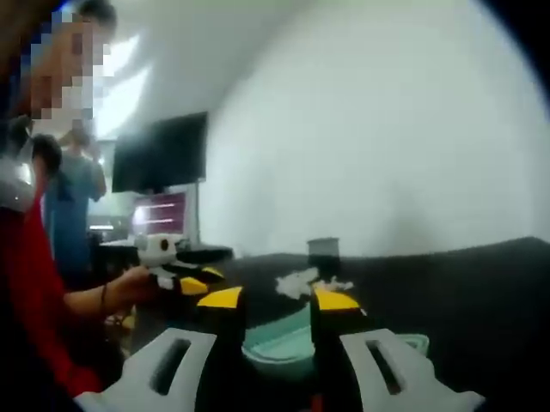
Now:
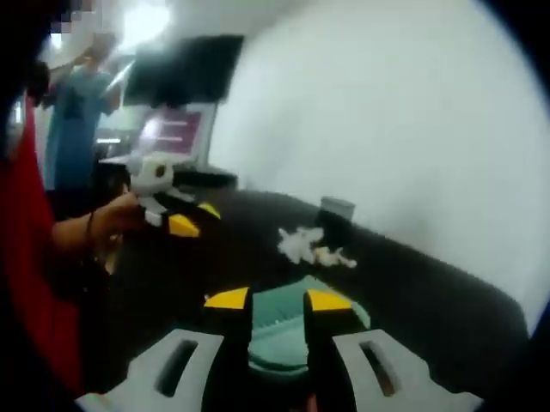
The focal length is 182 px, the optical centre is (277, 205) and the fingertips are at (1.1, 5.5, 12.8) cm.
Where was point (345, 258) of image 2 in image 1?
[340, 283]
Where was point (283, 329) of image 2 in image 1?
[289, 339]
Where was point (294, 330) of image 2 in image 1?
[300, 337]
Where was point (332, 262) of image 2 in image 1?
[328, 288]
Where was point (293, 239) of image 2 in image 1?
[289, 281]
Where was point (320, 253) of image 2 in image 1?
[318, 286]
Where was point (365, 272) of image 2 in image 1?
[362, 289]
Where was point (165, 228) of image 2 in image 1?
[177, 290]
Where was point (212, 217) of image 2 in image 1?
[217, 277]
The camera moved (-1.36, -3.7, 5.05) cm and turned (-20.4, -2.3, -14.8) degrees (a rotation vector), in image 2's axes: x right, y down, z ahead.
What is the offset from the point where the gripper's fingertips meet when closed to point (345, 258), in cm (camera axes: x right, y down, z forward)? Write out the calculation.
Same point in image 1: (340, 283)
Lens distortion: too large to triangulate
Estimated depth ≈ 31.6 cm
Right of the camera ≈ 12.7 cm
Down from the camera ≈ 10.0 cm
From the fingertips = (right, down, depth) − fingertips = (12.7, 10.0, 31.6) − (1.1, 5.5, 12.8) = (11.6, 4.5, 18.8) cm
Would closing now pinch that exact spot? no
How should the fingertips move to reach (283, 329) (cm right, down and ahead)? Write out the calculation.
Same point in image 1: (289, 339)
Lens distortion: too large to triangulate
Estimated depth ≈ 14.5 cm
Right of the camera ≈ 0.6 cm
Down from the camera ≈ 11.8 cm
From the fingertips = (right, down, depth) − fingertips = (0.6, 11.8, 14.5) − (1.1, 5.5, 12.8) = (-0.5, 6.3, 1.7) cm
Would closing now pinch that exact spot? no
